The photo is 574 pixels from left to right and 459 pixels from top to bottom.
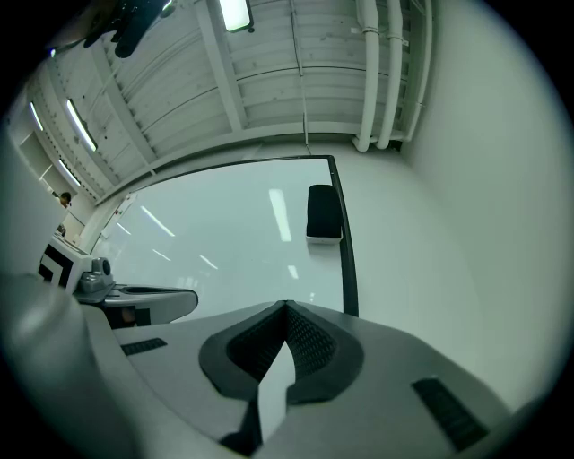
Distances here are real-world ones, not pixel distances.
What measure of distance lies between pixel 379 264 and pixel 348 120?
1.441 metres

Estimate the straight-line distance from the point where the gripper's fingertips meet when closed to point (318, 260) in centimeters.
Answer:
11.1

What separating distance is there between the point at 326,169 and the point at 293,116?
1306 mm

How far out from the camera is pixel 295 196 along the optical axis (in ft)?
0.958

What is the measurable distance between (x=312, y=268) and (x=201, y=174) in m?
0.508

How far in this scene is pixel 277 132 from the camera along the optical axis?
1.149 meters

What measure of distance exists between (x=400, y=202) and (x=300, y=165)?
0.752 meters

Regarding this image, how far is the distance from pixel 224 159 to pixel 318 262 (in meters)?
1.530

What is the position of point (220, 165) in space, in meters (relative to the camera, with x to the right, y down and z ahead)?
(-0.255, -0.250, 0.447)

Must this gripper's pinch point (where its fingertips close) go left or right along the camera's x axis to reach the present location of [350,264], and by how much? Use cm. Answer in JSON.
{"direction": "right", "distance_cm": 10.0}

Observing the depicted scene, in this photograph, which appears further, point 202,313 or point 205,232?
point 205,232

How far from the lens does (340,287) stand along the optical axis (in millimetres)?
175

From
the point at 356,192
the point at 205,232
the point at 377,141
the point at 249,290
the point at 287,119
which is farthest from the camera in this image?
the point at 287,119

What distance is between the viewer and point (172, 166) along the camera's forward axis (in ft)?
4.826

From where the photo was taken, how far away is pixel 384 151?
1.106 m

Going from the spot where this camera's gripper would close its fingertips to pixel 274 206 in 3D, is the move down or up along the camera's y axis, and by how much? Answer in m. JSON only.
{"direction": "up", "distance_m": 0.106}

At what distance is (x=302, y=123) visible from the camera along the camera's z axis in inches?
41.99

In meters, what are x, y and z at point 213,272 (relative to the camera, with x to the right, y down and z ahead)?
(-0.126, 0.070, 0.209)

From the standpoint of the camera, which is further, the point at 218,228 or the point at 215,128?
the point at 215,128

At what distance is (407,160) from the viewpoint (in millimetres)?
979

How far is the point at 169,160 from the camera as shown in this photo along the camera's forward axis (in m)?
1.345

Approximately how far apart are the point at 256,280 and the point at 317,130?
141.1 cm

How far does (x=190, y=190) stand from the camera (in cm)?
37.8

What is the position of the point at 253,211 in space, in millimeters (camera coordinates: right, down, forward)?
(-74, -45, 282)

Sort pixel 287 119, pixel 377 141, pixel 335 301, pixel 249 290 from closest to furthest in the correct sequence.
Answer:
1. pixel 335 301
2. pixel 249 290
3. pixel 377 141
4. pixel 287 119

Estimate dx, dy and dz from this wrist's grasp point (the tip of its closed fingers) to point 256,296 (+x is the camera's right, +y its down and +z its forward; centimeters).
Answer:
(-3.8, 3.9, 7.5)
